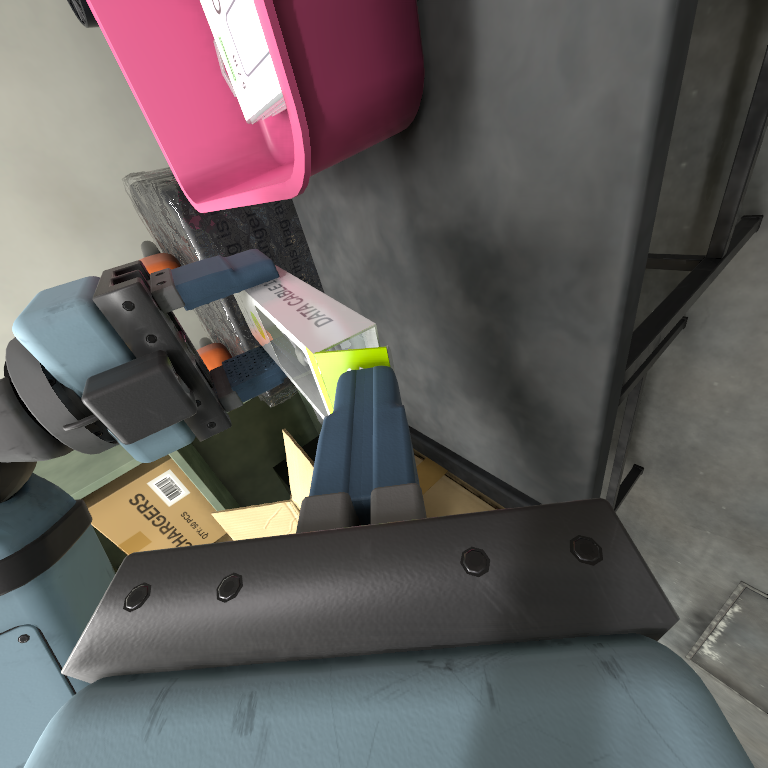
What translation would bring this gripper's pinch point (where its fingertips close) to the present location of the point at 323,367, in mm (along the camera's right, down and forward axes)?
(-19, -15, -7)

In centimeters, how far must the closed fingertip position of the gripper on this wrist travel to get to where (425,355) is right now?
25.4

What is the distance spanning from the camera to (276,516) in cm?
62.6

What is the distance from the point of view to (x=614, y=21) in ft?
0.47

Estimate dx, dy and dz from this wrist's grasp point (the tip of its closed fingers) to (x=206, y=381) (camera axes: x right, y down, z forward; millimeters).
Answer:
(-101, -10, 70)

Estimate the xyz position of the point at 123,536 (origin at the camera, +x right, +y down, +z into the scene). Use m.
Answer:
(-0.656, 0.384, 0.861)

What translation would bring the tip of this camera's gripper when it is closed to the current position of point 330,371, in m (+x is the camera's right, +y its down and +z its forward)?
(-0.016, -0.013, -0.006)

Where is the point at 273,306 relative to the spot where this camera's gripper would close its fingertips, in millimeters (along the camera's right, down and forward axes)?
(-49, -46, 32)

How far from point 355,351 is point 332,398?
2.5 centimetres

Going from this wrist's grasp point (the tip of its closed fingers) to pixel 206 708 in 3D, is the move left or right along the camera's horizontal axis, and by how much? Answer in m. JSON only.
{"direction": "left", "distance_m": 0.021}

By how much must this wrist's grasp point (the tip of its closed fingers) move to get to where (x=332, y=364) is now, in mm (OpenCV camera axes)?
(-15, -16, -8)

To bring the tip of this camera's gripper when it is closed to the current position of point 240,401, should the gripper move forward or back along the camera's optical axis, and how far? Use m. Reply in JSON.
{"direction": "forward", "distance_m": 0.083}

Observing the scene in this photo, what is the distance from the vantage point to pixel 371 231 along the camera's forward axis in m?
0.34

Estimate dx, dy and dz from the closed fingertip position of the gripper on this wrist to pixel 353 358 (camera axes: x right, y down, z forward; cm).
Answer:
(-0.7, -1.8, -1.1)

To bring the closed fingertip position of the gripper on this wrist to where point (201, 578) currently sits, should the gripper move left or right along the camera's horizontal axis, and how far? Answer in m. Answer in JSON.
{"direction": "left", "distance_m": 0.030}

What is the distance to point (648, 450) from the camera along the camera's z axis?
1.03 m

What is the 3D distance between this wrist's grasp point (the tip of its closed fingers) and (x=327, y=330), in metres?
0.04

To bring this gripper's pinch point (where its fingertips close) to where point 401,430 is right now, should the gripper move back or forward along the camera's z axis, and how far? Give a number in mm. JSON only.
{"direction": "back", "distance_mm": 39}

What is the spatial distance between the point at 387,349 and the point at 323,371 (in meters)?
0.03
